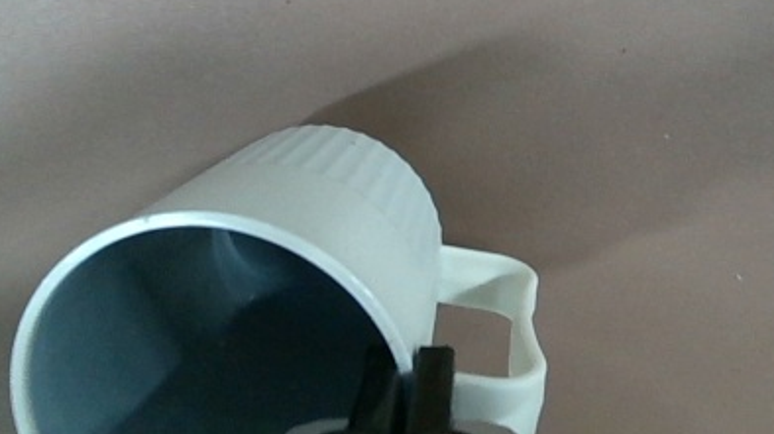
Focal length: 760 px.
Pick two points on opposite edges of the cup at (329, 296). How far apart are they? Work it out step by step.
Real size: about 12.9 cm
Edge pixels: (17, 340), (531, 269)
Size in pixels = sqrt((531 - 17)^2 + (340 - 269)^2) = 519 px
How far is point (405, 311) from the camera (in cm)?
15.7
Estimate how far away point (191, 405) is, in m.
0.19
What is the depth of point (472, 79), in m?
0.25
